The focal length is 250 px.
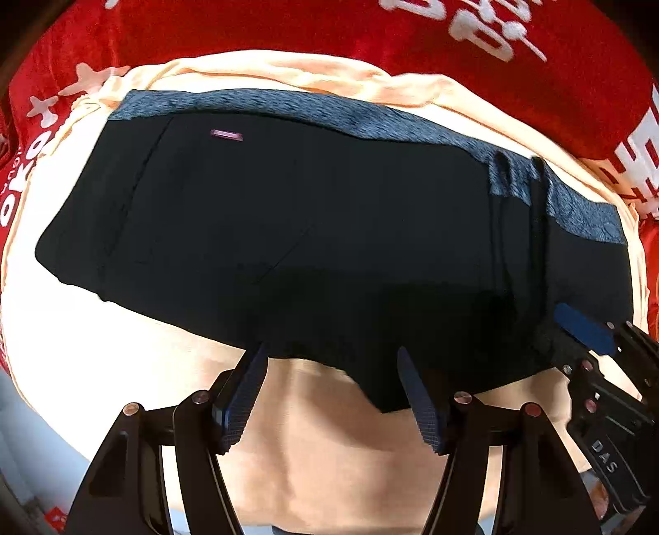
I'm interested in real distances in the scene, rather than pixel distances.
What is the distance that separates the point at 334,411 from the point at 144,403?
0.493ft

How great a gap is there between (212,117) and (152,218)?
0.10 m

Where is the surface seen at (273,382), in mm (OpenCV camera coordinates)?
(-35, 62, 143)

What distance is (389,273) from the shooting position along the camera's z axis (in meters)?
0.16

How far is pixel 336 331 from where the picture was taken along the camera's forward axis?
0.493ft

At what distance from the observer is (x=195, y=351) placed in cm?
15.4

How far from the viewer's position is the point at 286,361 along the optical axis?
14.5 cm

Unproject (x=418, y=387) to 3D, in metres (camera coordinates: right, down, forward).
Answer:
(0.033, 0.039, 0.084)

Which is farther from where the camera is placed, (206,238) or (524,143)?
(524,143)

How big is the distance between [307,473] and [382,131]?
0.855ft

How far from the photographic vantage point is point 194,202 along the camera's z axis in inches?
5.99

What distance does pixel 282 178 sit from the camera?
0.537 ft

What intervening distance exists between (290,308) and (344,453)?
0.337 feet

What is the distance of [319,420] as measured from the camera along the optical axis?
140 mm

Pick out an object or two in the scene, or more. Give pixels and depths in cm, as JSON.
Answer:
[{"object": "small pink label", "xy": [226, 134], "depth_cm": 16.2}, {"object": "cream cloth", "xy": [123, 353], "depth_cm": 14.5}, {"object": "blue-grey patterned waistband", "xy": [330, 111], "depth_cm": 17.2}]

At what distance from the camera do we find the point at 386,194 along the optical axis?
170mm

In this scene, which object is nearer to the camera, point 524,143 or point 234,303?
point 234,303
